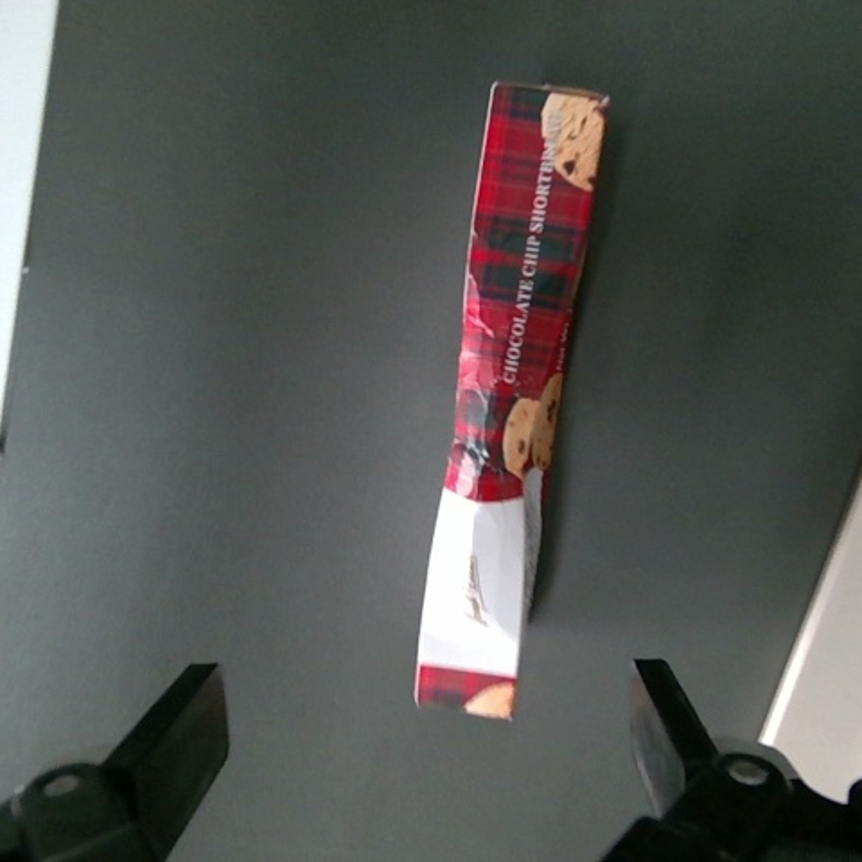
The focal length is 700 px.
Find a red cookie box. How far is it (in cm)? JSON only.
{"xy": [514, 387], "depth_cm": 24.6}
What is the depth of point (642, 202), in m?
0.321
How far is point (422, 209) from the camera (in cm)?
32.7
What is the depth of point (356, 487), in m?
0.355
